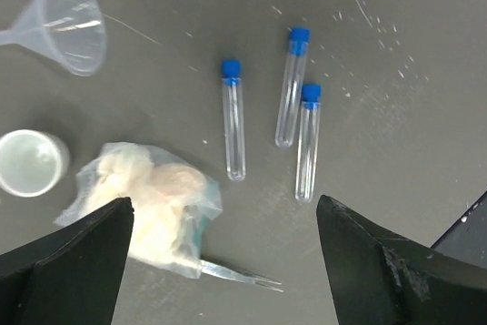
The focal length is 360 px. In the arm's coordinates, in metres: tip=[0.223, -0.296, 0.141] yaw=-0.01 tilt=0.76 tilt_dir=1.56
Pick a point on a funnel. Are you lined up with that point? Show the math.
Funnel: at (59, 25)
Where the gripper would land if lowered straight down: (224, 168)
Offset right in the image ≈ -0.101 m
Offset up in the image ≈ 0.094 m
Image right, in the arm's axes = (cos(yaw), sin(yaw)) = (cos(-0.01), sin(-0.01)) = (1.000, -0.010)
Image up, in the arm's axes = (-sin(yaw), cos(yaw)) = (0.010, 1.000)
Move = offset right × image right + offset up × image up = -0.101 × (1.000, -0.010) + 0.094 × (0.010, 1.000) = (-0.100, 0.095) m
Goal = tip + move = (0.223, -0.296) + (-0.100, 0.095) = (0.123, -0.201) m
Distance to move = √((-0.100)² + 0.095²) = 0.138 m
Lined up (within 0.02 m)? 0.138 ≥ 0.02, so no
